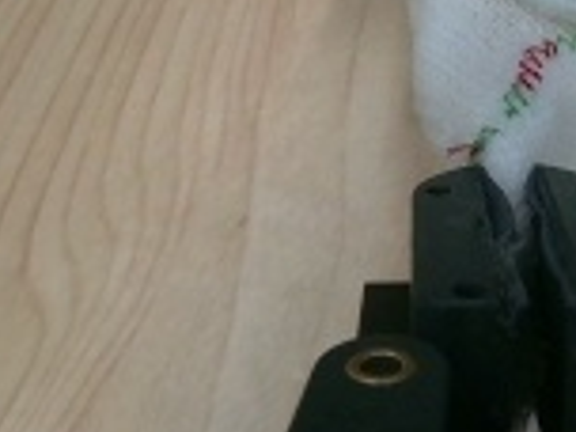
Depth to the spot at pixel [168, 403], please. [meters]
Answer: 0.13 meters
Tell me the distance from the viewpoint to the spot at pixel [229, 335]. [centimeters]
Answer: 13 centimeters
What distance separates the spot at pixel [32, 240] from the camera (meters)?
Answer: 0.15 meters
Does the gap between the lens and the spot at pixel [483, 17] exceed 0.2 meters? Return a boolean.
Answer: false
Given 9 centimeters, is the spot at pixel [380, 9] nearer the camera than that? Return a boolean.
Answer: false
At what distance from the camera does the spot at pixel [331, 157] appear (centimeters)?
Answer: 14 centimeters
